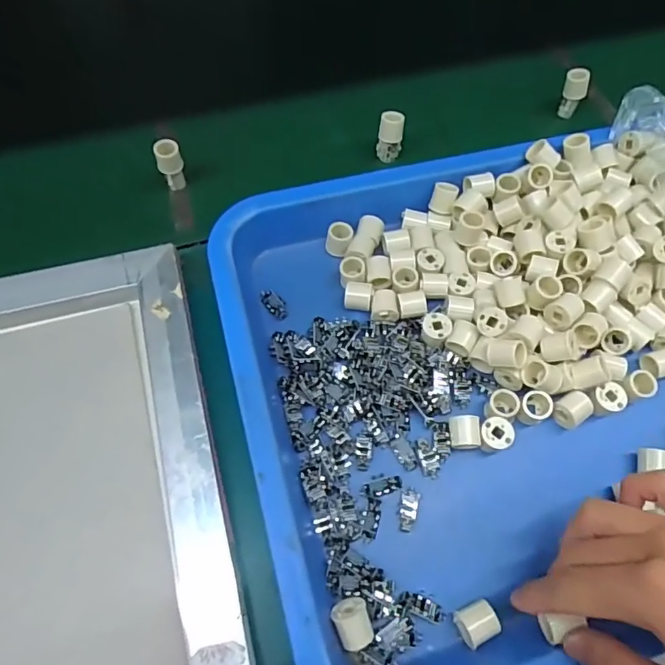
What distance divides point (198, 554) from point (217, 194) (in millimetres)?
297

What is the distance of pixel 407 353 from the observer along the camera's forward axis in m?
0.353

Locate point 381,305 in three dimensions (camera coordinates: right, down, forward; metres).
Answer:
(0.035, -0.019, 0.369)

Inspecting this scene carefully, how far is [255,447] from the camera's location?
0.990 ft

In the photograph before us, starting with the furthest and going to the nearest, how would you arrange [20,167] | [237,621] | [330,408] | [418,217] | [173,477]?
[20,167]
[418,217]
[330,408]
[173,477]
[237,621]

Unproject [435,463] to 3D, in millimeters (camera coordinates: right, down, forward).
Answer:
(66, 84, 330)

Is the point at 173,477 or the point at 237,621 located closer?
the point at 237,621

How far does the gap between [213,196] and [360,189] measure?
0.447ft

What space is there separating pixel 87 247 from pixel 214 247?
0.379m

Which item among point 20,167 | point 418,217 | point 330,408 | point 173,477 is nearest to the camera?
point 173,477

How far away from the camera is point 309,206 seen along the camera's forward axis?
15.44 inches

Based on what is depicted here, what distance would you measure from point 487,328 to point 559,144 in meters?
0.176

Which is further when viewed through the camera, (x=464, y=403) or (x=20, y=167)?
(x=20, y=167)

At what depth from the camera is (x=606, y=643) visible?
239 millimetres

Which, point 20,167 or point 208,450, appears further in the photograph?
point 20,167

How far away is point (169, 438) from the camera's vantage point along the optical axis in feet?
1.050

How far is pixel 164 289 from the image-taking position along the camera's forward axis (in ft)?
1.186

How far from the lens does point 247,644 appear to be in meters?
0.275

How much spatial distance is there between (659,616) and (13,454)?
1.492ft

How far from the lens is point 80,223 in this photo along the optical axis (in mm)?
639

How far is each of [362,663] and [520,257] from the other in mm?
280

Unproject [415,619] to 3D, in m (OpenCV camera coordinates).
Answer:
(0.047, 0.163, 0.293)

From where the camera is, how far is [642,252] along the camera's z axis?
0.373 metres
